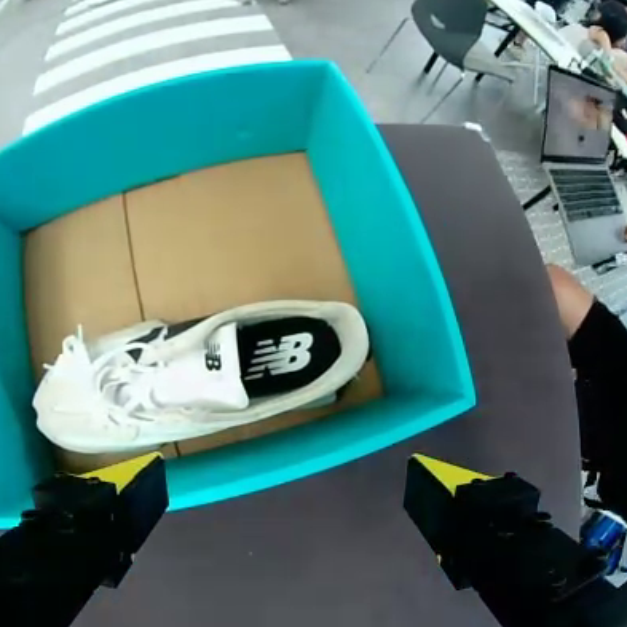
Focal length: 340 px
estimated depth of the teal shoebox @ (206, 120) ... 10.0in.
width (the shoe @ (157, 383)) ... 2.9in.
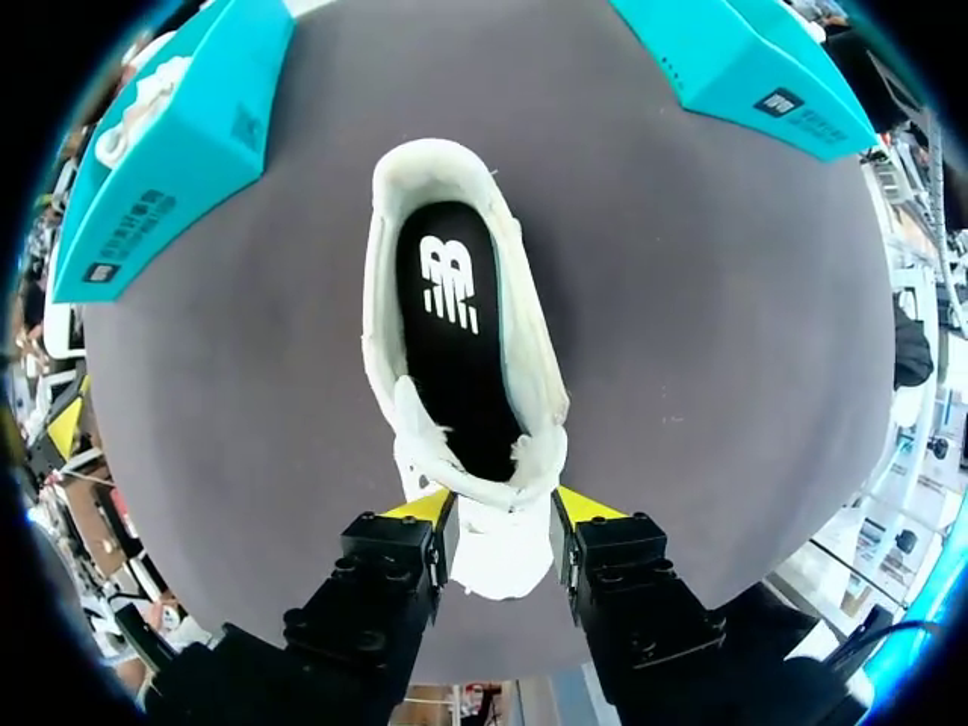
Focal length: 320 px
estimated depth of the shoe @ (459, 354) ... 7.2in.
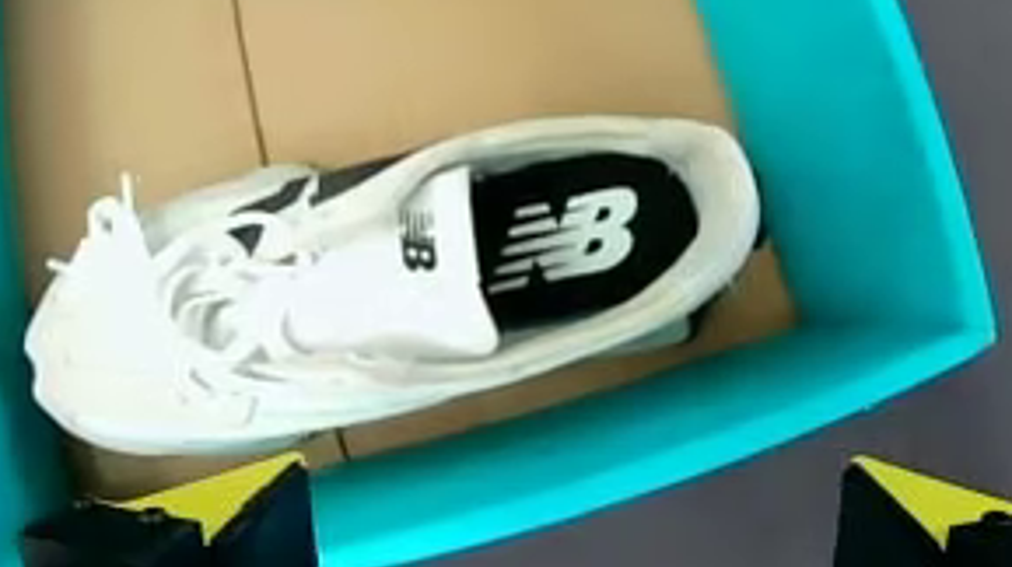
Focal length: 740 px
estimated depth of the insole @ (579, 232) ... 10.7in.
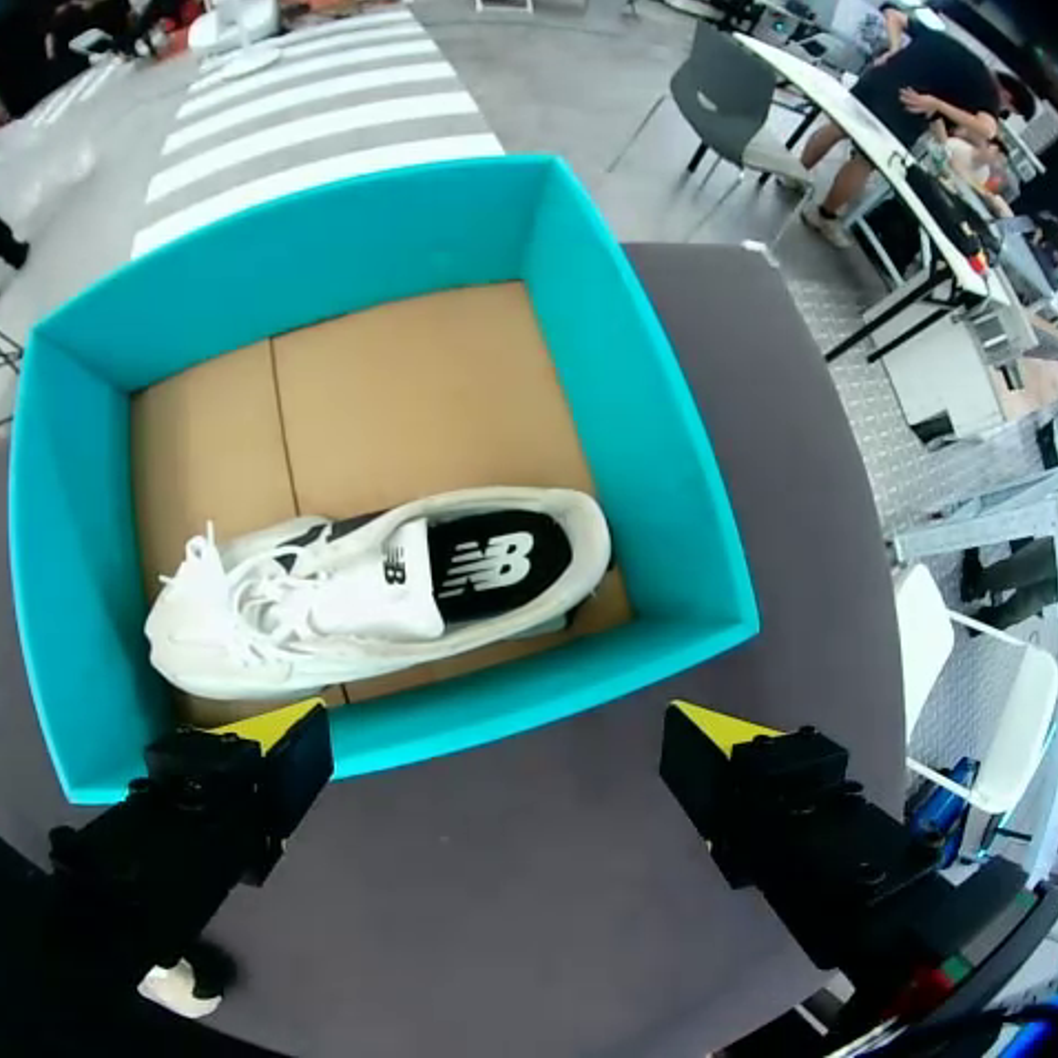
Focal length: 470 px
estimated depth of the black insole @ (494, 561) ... 10.7in.
